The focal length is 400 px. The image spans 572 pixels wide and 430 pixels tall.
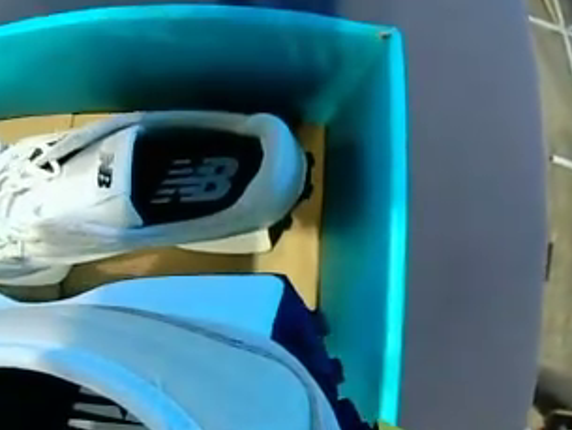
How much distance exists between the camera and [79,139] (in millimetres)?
198

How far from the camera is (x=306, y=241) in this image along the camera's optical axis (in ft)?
1.008

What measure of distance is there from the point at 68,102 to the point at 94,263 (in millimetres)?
127

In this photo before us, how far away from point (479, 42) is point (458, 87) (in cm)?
6.9

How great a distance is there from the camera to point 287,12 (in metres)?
0.180

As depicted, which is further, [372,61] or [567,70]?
[567,70]

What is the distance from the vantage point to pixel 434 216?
1.085ft

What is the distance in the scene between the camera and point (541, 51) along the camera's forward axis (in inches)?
49.93

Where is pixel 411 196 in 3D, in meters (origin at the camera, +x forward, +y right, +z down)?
(0.329, 0.107, -0.018)

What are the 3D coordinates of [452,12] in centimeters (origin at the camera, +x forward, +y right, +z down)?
(35.3, 16.4, -22.0)

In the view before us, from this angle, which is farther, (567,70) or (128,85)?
(567,70)

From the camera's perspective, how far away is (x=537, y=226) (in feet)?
1.140

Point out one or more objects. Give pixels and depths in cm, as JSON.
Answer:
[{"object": "white shoe", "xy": [124, 188], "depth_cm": 18.5}]

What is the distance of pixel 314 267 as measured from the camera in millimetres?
306

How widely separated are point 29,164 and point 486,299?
384 millimetres

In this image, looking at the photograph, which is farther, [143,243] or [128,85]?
[128,85]

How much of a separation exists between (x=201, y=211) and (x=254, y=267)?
2.72 inches

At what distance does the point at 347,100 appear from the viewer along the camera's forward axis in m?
0.258
